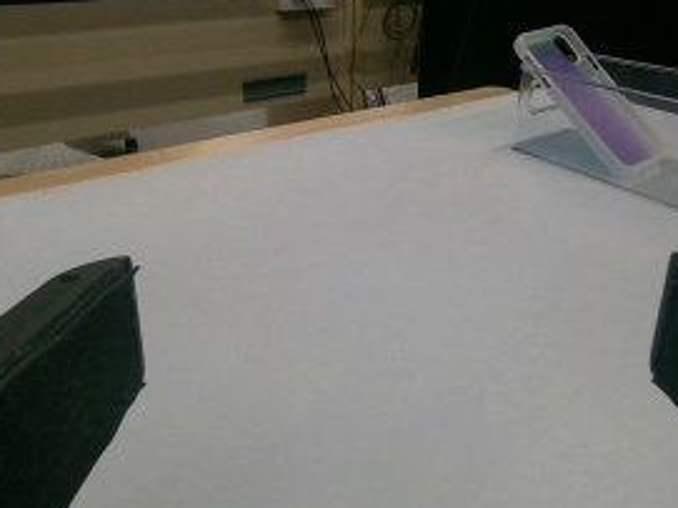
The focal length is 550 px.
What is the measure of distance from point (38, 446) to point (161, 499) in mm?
135

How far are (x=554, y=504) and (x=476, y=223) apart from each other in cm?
20.6

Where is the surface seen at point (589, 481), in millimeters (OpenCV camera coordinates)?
(88, 80, 192)

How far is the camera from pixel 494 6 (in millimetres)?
1264

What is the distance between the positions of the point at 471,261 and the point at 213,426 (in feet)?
0.582

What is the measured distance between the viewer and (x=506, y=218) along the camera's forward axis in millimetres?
366

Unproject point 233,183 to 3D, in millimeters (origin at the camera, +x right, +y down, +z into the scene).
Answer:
(-80, -54, 413)

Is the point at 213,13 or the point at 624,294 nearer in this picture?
the point at 624,294

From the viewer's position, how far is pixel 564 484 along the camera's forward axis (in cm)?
19.1

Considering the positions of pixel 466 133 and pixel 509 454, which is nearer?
pixel 509 454

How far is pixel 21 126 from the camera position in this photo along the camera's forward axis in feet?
4.222

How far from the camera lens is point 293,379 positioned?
23.5 cm

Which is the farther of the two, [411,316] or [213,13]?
[213,13]

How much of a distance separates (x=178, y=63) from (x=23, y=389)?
1.507m

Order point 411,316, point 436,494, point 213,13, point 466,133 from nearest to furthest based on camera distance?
point 436,494 < point 411,316 < point 466,133 < point 213,13

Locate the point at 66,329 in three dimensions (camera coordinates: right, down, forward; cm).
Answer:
(-3.5, 1.0, 7.0)

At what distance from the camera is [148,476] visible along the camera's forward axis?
0.628ft

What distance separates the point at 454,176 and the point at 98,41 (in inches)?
46.45

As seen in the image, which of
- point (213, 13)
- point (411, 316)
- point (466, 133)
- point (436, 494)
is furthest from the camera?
point (213, 13)

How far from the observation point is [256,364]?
243 millimetres

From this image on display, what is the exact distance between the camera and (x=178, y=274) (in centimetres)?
30.4

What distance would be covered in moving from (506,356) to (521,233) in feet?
0.402

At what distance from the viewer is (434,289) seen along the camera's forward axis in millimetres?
294
